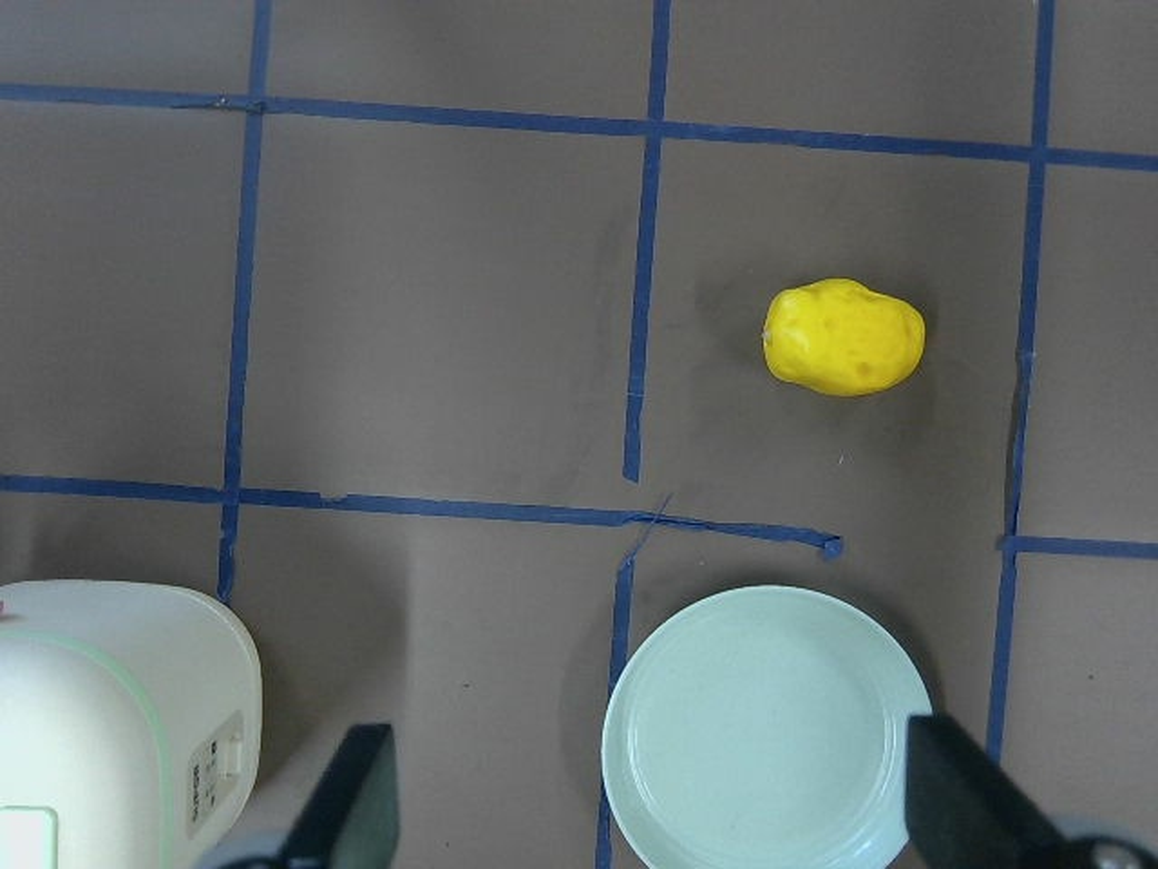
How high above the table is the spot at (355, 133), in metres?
0.000
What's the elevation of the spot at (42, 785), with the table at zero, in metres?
0.184
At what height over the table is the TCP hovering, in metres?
0.355
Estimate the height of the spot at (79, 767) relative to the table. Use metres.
0.179
